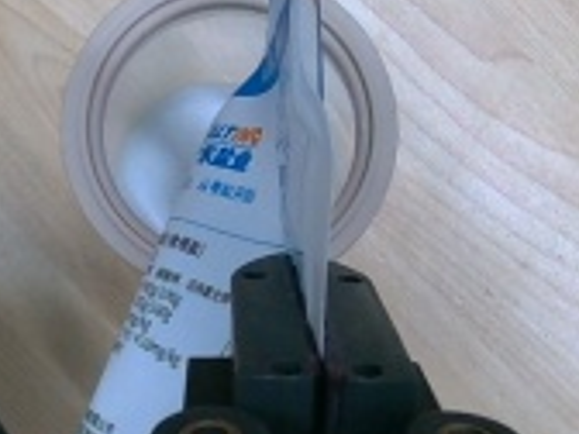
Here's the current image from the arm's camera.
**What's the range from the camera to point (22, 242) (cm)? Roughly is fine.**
It's 26 centimeters away.

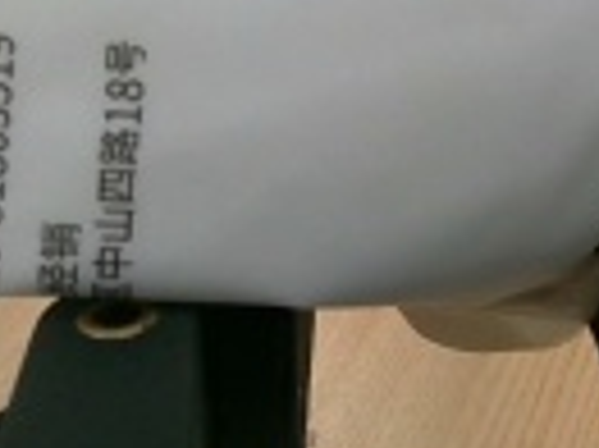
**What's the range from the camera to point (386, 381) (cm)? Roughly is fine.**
It's 22 centimeters away.

